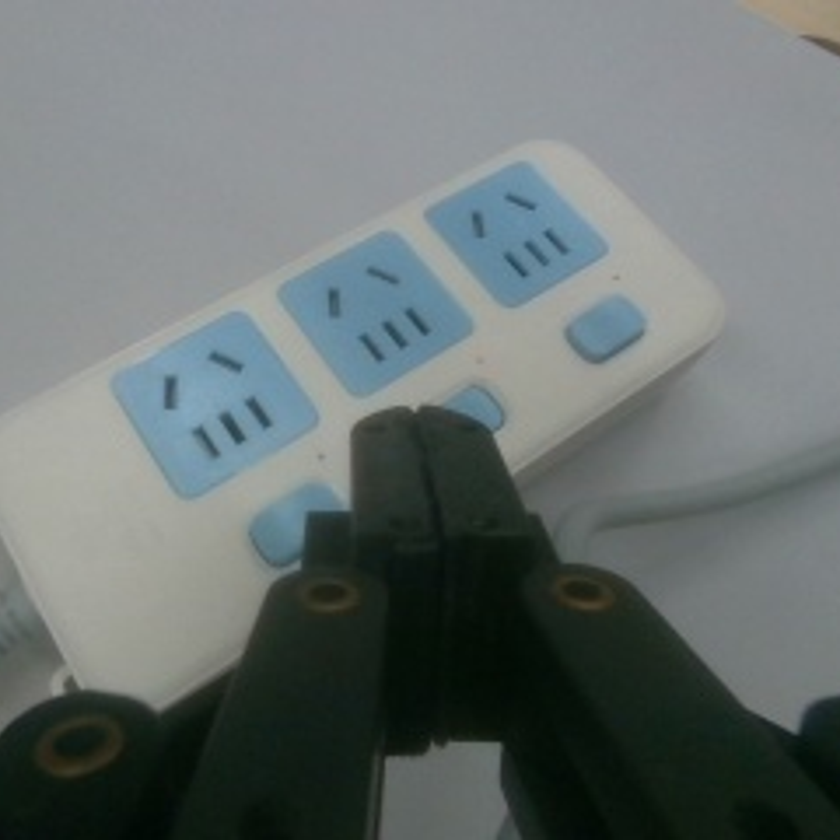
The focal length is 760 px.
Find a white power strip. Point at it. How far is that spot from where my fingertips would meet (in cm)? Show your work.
Where the fingertips would meet: pixel (405, 464), depth ~ 11.2 cm
White power strip: pixel (509, 306), depth ~ 17.7 cm
Ahead = object depth - fingertip depth = 17.7 - 11.2 = 6.5 cm
Right of the fingertips ~ 2.9 cm
Down from the fingertips ~ -3.3 cm
Total distance = sqrt(ahead**2 + right**2 + down**2) = sqrt(6.5**2 + 2.9**2 + (-3.3)**2) = 7.8 cm
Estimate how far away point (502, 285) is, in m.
0.179
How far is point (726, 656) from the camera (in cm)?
17.6
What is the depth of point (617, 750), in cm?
5.3
